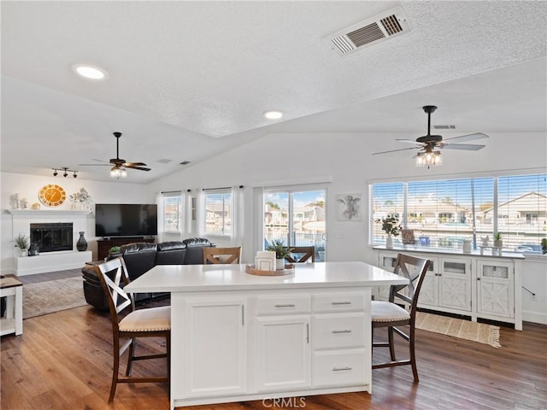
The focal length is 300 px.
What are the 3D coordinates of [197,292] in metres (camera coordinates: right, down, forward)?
(-0.55, 0.63, 2.13)

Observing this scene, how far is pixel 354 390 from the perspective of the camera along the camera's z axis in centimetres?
232

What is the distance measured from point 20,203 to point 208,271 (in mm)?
6822

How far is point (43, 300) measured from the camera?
4762 mm

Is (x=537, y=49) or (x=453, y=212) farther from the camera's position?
(x=453, y=212)

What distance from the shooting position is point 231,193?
7219mm

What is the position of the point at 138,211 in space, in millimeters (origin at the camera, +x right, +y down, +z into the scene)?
(-3931, 186, 8562)

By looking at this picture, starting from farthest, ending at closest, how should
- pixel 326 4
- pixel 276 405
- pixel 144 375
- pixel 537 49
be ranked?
1. pixel 144 375
2. pixel 276 405
3. pixel 537 49
4. pixel 326 4

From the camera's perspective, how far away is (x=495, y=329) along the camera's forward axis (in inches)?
145

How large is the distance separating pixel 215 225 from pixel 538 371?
6.38 meters

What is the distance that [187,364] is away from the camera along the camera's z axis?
212 cm

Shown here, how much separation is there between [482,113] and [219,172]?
5519mm

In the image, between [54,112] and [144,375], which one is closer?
[144,375]

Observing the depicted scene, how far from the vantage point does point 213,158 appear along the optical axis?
754 cm

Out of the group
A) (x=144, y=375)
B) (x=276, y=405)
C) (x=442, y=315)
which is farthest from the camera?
(x=442, y=315)

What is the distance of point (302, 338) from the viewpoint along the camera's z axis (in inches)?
86.9

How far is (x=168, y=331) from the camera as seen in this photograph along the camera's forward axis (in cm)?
220

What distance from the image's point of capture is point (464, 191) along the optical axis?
4559 millimetres

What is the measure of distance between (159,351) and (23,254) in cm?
591

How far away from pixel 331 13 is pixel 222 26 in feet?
1.75

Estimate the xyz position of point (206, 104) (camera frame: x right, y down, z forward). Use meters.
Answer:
(-0.57, -0.85, 2.49)

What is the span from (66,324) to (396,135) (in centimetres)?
558

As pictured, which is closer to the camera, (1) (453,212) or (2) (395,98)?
(2) (395,98)
